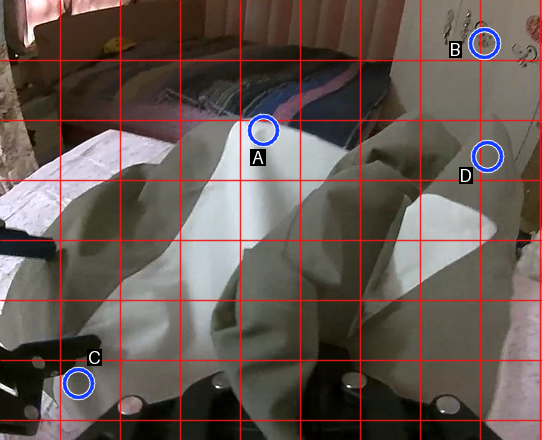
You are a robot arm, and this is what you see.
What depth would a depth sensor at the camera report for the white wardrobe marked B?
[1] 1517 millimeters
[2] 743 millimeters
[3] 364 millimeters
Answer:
1
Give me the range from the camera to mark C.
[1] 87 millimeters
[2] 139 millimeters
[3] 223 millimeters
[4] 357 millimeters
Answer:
2
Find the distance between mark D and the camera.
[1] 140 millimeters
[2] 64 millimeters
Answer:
1
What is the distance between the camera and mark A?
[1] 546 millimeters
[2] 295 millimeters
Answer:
2
